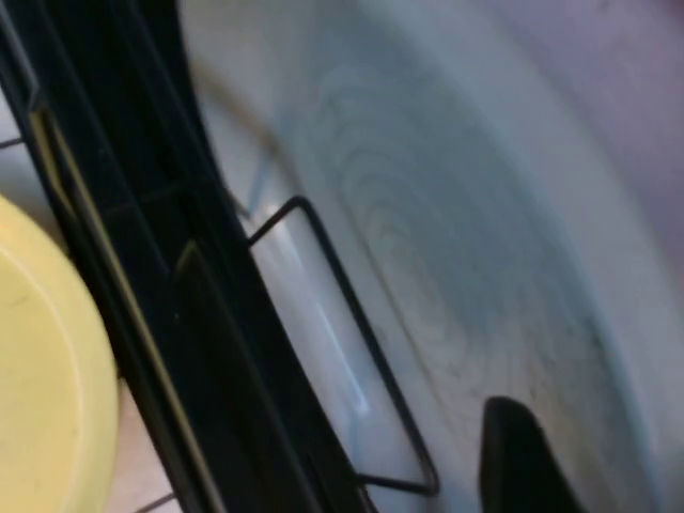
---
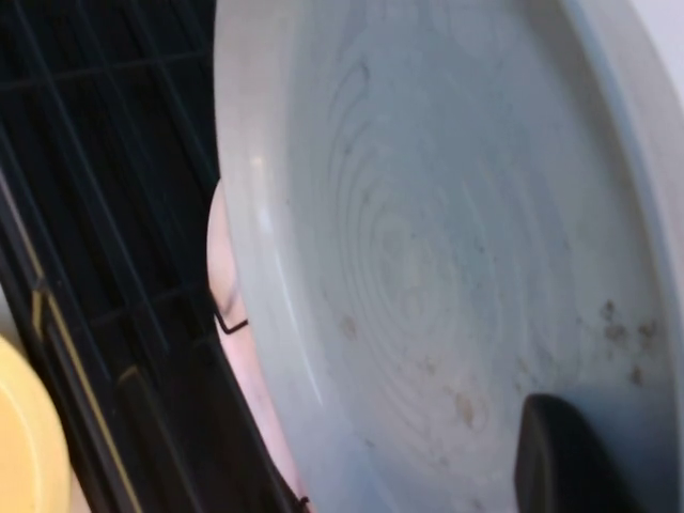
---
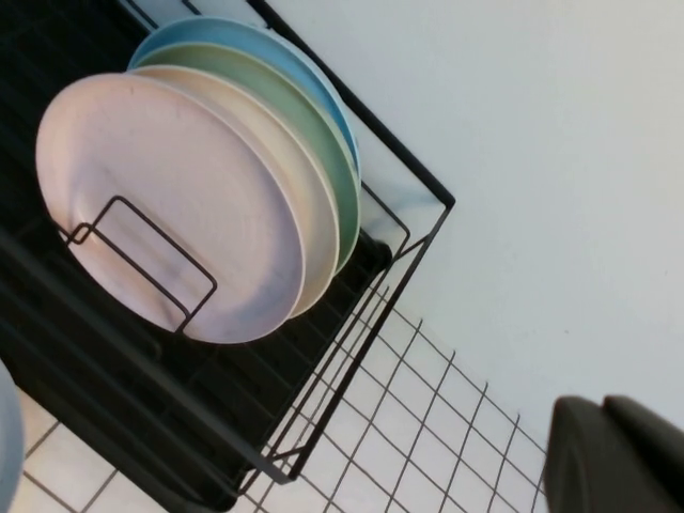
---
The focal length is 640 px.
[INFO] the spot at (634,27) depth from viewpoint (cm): 39.6
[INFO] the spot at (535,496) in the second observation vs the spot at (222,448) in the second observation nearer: spot at (535,496) in the second observation
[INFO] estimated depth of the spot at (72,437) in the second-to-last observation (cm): 32.7
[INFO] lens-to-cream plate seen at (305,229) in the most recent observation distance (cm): 37.6
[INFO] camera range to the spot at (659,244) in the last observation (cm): 49.2
